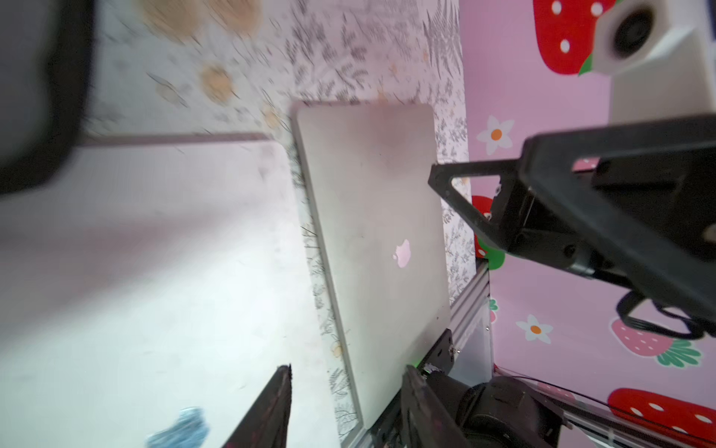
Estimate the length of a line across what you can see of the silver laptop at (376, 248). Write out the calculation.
Actual size: about 31.3 cm
Edge pixels: (363, 105), (390, 400)
Size in pixels = sqrt((390 - 363)^2 + (400 - 105)^2) = 296 px
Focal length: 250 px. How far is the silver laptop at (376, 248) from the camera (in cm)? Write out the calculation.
Depth = focal length * actual size / size in pixels = 250 * 31.3 / 296 = 26.4 cm
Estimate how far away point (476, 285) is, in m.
0.491
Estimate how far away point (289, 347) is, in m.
0.199
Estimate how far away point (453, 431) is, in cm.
6.4
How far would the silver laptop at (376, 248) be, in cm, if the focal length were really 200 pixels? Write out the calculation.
Depth = focal length * actual size / size in pixels = 200 * 31.3 / 296 = 21.1 cm
